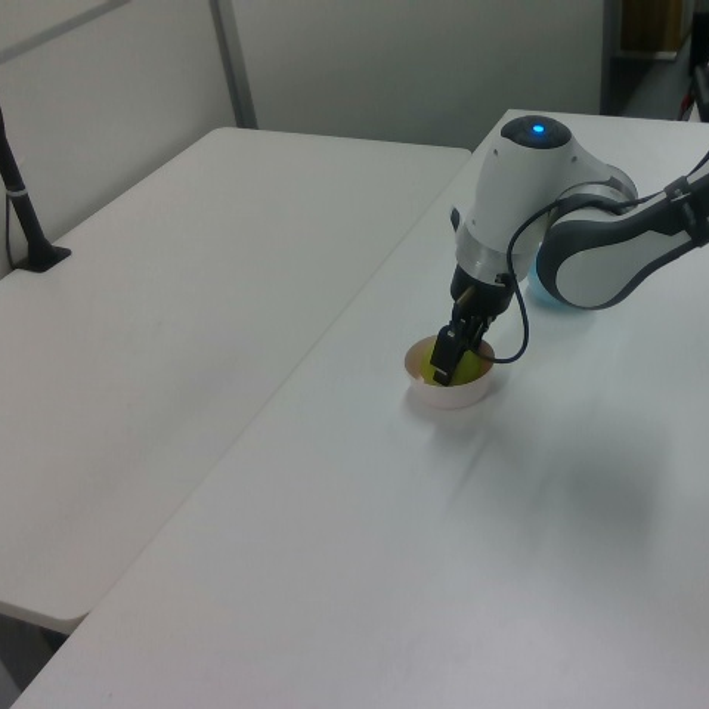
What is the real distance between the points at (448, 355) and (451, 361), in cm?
1.0
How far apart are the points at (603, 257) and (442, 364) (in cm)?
28.2
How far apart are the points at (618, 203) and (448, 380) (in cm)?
32.3
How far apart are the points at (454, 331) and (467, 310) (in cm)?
2.8
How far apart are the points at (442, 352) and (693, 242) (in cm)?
33.0
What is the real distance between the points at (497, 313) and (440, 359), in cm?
8.9
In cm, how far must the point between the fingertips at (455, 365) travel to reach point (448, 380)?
4.7
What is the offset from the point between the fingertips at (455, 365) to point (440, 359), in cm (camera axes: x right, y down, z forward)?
-1.8, -0.8, -7.7
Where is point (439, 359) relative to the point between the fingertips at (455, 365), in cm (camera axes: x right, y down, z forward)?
-1.9, -0.8, -7.9
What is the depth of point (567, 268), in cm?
87.1
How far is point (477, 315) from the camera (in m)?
1.044
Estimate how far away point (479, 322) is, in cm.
107.4
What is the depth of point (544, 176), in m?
0.910
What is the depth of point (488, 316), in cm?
104.6
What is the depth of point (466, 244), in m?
0.993
